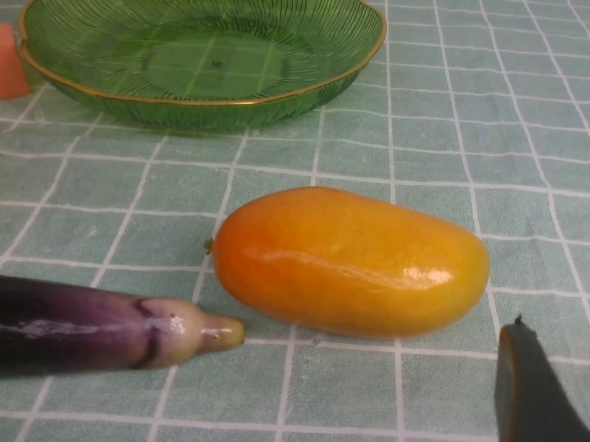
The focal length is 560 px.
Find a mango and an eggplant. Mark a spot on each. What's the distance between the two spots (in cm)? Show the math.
Mango: pixel (355, 267), depth ≈ 21.1 cm
Eggplant: pixel (41, 327), depth ≈ 18.5 cm
Difference across the image ≈ 10.5 cm
Depth difference = 21.1 - 18.5 = 2.6 cm
Distance = sqrt(difference across the image^2 + depth difference^2) = sqrt(10.5^2 + 2.6^2) = 10.8 cm
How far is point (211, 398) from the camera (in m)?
0.225
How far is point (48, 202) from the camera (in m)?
0.300
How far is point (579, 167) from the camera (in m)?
0.361
